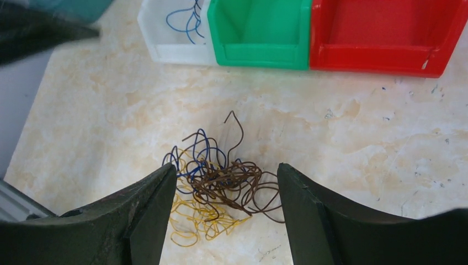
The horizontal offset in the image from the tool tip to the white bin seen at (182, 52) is 7 centimeters left.
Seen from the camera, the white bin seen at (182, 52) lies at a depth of 34 centimeters.
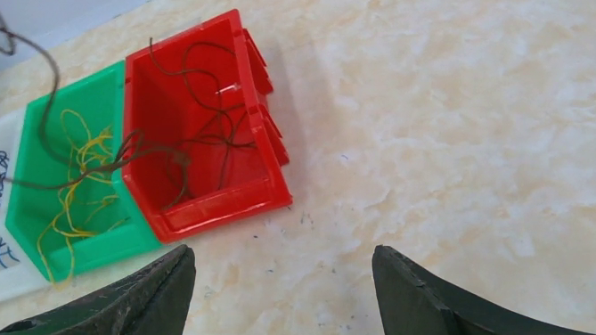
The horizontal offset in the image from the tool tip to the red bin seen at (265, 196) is 2 centimeters left.
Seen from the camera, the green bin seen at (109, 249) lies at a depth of 33 centimeters.
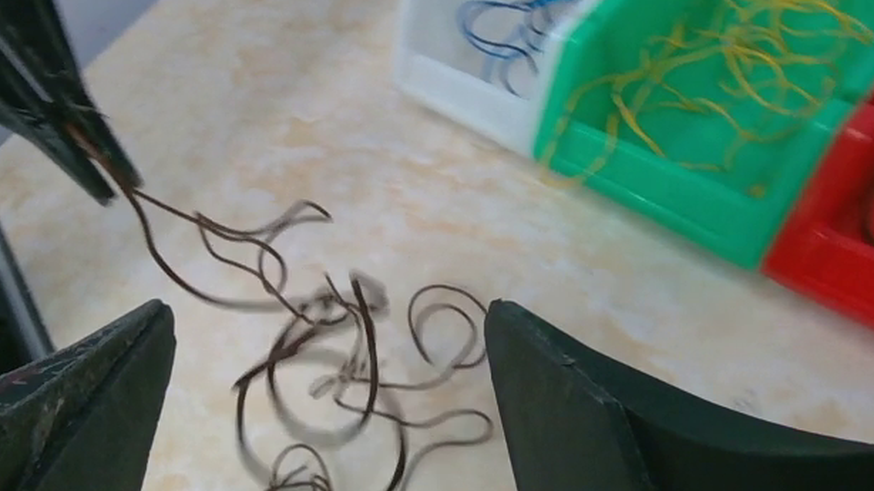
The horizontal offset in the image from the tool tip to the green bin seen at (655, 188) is 15 centimeters right.
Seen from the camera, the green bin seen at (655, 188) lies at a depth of 29 centimeters.
